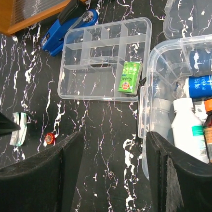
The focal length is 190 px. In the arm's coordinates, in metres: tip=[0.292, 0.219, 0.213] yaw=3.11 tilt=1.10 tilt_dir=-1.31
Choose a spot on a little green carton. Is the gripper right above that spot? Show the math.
Little green carton: pixel (129, 77)
Going straight down, the gripper lands at: (173, 138)
Error right in the image: about -0.067 m
Error up in the image: about 0.109 m
Image right, in the arm's axes = (cos(yaw), sin(yaw)) = (cos(3.11), sin(3.11)) = (-1.000, 0.032)
Image up, in the arm's axes = (-sin(yaw), cos(yaw)) = (-0.032, -1.000)
Move = error right * image right + error up * image up = -0.067 * (-1.000, 0.032) + 0.109 * (-0.032, -1.000) = (0.064, -0.111) m
Goal = tip + move = (0.292, 0.219) + (0.064, -0.111) = (0.356, 0.108) m
Distance to move = sqrt(0.064^2 + (-0.111)^2) = 0.128 m
Lined up (within 0.02 m)? 0.128 >= 0.02, so no
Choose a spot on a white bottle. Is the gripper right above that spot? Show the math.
White bottle: pixel (187, 125)
Going straight down, the gripper lands at: (173, 138)
Error right in the image: about 0.030 m
Error up in the image: about 0.017 m
Image right, in the arm's axes = (cos(yaw), sin(yaw)) = (cos(3.11), sin(3.11)) = (-1.000, 0.032)
Image up, in the arm's axes = (-sin(yaw), cos(yaw)) = (-0.032, -1.000)
Move = error right * image right + error up * image up = 0.030 * (-1.000, 0.032) + 0.017 * (-0.032, -1.000) = (-0.031, -0.016) m
Goal = tip + move = (0.292, 0.219) + (-0.031, -0.016) = (0.261, 0.203) m
Distance to move = sqrt((-0.031)^2 + (-0.016)^2) = 0.035 m
Lined up (within 0.02 m)? 0.035 >= 0.02, so no
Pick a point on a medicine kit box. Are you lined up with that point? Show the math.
Medicine kit box: pixel (149, 73)
Going straight down, the gripper lands at: (173, 138)
Error right in the image: about 0.003 m
Error up in the image: about 0.075 m
Image right, in the arm's axes = (cos(yaw), sin(yaw)) = (cos(3.11), sin(3.11)) = (-1.000, 0.032)
Image up, in the arm's axes = (-sin(yaw), cos(yaw)) = (-0.032, -1.000)
Move = error right * image right + error up * image up = 0.003 * (-1.000, 0.032) + 0.075 * (-0.032, -1.000) = (-0.005, -0.075) m
Goal = tip + move = (0.292, 0.219) + (-0.005, -0.075) = (0.287, 0.144) m
Distance to move = sqrt((-0.005)^2 + (-0.075)^2) = 0.075 m
Lined up (within 0.02 m)? 0.075 >= 0.02, so no
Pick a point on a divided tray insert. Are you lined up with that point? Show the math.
Divided tray insert: pixel (74, 68)
Going straight down, the gripper lands at: (173, 138)
Error right in the image: about -0.216 m
Error up in the image: about 0.158 m
Image right, in the arm's axes = (cos(yaw), sin(yaw)) = (cos(3.11), sin(3.11)) = (-1.000, 0.032)
Image up, in the arm's axes = (-sin(yaw), cos(yaw)) = (-0.032, -1.000)
Move = error right * image right + error up * image up = -0.216 * (-1.000, 0.032) + 0.158 * (-0.032, -1.000) = (0.211, -0.165) m
Goal = tip + move = (0.292, 0.219) + (0.211, -0.165) = (0.503, 0.054) m
Distance to move = sqrt(0.211^2 + (-0.165)^2) = 0.268 m
Lined up (within 0.02 m)? 0.268 >= 0.02, so no
